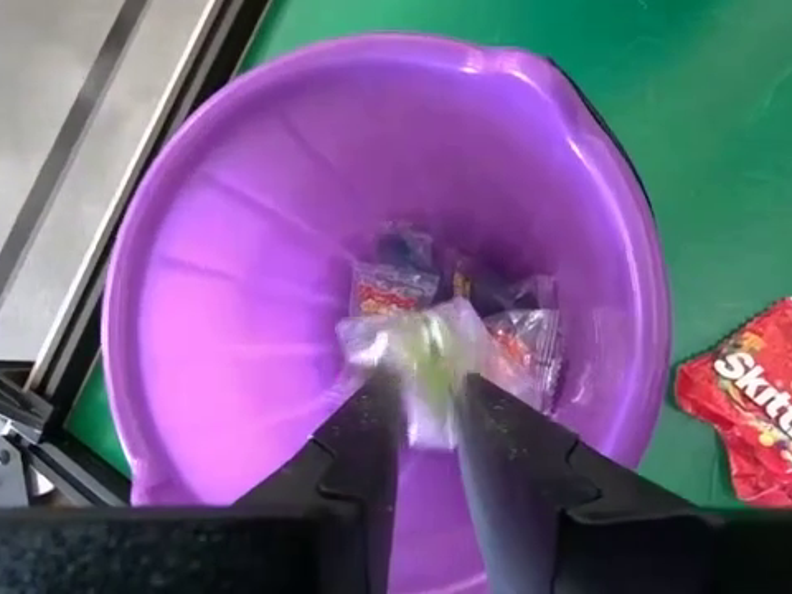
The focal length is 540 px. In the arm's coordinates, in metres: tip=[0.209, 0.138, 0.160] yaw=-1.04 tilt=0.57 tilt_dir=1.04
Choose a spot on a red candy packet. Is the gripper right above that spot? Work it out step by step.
Red candy packet: pixel (749, 388)
Going straight down, the gripper lands at: (500, 386)
Offset right in the image ≈ 0.104 m
Offset up in the image ≈ -0.001 m
Image right, in the arm's axes = (cos(yaw), sin(yaw)) = (cos(-1.04), sin(-1.04)) = (0.506, -0.862)
Image up, in the arm's axes = (-sin(yaw), cos(yaw)) = (0.862, 0.506)
Move = offset right × image right + offset up × image up = 0.104 × (0.506, -0.862) + (-0.001) × (0.862, 0.506) = (0.052, -0.090) m
Target = tip + move = (0.209, 0.138) + (0.052, -0.090) = (0.261, 0.048) m
Length of the move = √(0.052² + (-0.090)²) = 0.104 m
Lined up (within 0.02 m)? 0.104 ≥ 0.02, so no
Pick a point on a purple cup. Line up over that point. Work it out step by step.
Purple cup: pixel (434, 132)
Going straight down, the gripper lands at: (500, 386)
Offset right in the image ≈ -0.010 m
Offset up in the image ≈ 0.086 m
Image right, in the arm's axes = (cos(yaw), sin(yaw)) = (cos(-1.04), sin(-1.04)) = (0.506, -0.862)
Image up, in the arm's axes = (-sin(yaw), cos(yaw)) = (0.862, 0.506)
Move = offset right × image right + offset up × image up = -0.010 × (0.506, -0.862) + 0.086 × (0.862, 0.506) = (0.069, 0.052) m
Target = tip + move = (0.209, 0.138) + (0.069, 0.052) = (0.278, 0.190) m
Length of the move = √(0.069² + 0.052²) = 0.086 m
Already lined up (within 0.02 m)? 0.086 ≥ 0.02, so no
